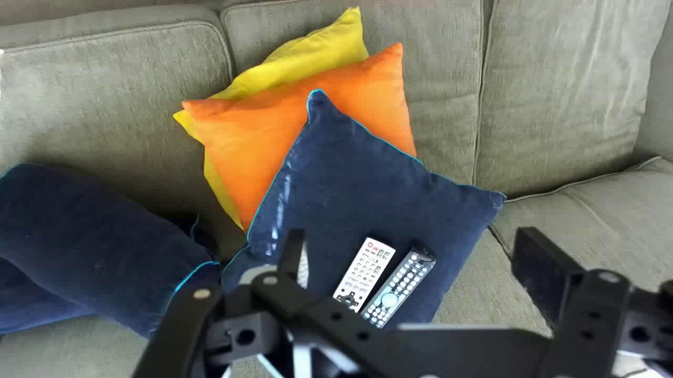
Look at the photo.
Would you say the surface at <298, 316> or the surface at <97, 165> is farther from the camera? Reply in plain English. Answer: The surface at <97, 165>, I'd say.
What's the distance to the surface at <631, 305> from the camera position? Round it. Reply in plain English. Answer: Estimated at 11 centimetres.
Check if the surface at <202, 255> is closer to camera than the surface at <184, 156>. Answer: yes
